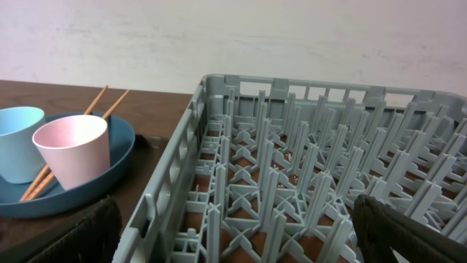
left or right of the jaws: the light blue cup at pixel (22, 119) left
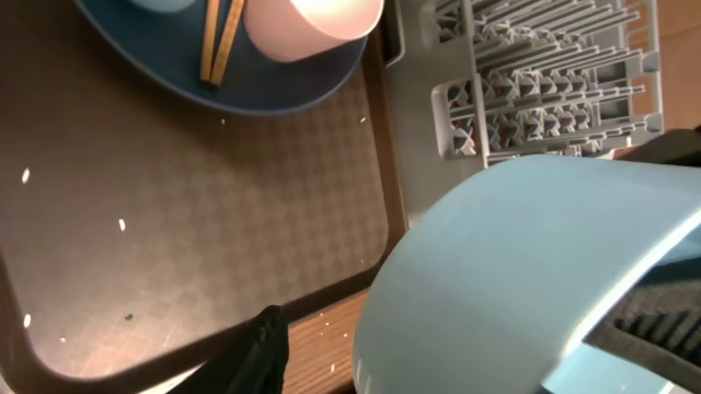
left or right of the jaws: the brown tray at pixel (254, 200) left
